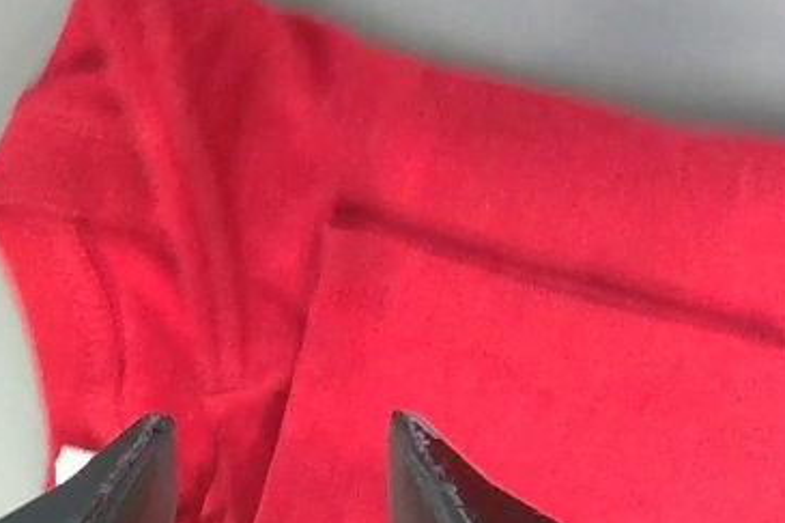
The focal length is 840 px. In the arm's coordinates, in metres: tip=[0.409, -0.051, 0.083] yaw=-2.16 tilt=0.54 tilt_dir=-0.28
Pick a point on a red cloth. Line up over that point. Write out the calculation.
Red cloth: pixel (274, 229)
Spot straight below the gripper: (323, 327)
Gap right in the picture ≈ -0.012 m
Gap up in the picture ≈ 0.023 m
Picture right, in the arm's axes = (cos(yaw), sin(yaw)) = (cos(-2.16), sin(-2.16)) = (-0.556, -0.831)
Picture up, in the arm's axes = (-sin(yaw), cos(yaw)) = (0.831, -0.556)
Move = gap right · picture right + gap up · picture up = -0.012 · (-0.556, -0.831) + 0.023 · (0.831, -0.556) = (0.026, -0.003) m
Goal = tip + move = (0.409, -0.051) + (0.026, -0.003) = (0.435, -0.054) m
Distance to move = √(0.026² + (-0.003)²) = 0.026 m
Lined up already (within 0.02 m)? 0.026 ≥ 0.02, so no
